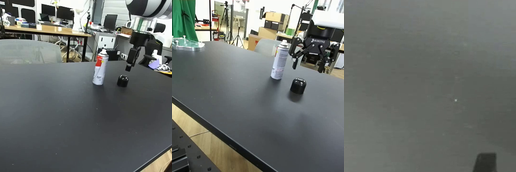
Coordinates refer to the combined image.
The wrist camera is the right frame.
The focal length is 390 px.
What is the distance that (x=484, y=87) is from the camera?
0.246m

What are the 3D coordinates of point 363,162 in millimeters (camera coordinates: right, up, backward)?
(-44, -52, -282)

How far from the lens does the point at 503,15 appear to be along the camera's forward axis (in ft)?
0.761

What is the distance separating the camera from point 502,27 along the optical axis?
0.767 ft

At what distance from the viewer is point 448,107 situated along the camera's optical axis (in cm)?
25.6

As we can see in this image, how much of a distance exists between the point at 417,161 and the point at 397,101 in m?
0.043

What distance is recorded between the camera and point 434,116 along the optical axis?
0.260 meters

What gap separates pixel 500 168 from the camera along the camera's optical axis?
0.258m

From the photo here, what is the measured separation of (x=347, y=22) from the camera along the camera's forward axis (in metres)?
0.258

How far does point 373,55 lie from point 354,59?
1.2 cm

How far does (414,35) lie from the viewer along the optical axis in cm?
24.9

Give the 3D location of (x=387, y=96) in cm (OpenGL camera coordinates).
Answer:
(-2.5, -0.7, -26.4)

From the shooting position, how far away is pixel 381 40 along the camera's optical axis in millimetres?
255

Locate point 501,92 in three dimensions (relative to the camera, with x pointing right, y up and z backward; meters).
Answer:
(0.044, -0.004, -0.244)
